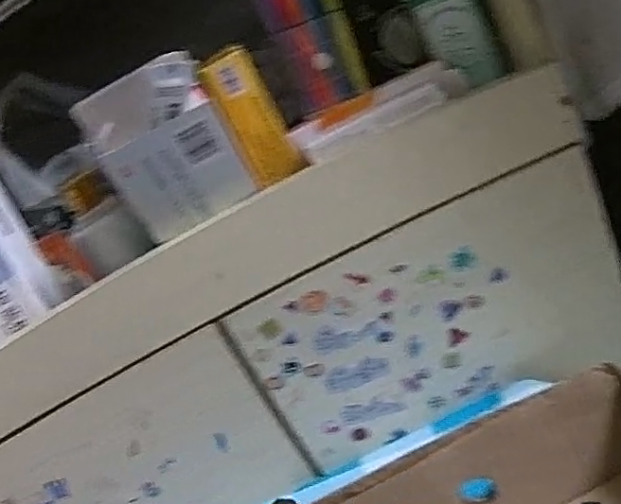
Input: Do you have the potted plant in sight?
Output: no
Input: Guess how far the box at pixel (540, 443) is from the lens. Report lengths in centimeters. If it isn't there, say 'can't see it'.
Output: roughly 33.9 centimeters
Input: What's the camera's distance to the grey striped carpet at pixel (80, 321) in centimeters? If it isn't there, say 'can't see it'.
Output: can't see it
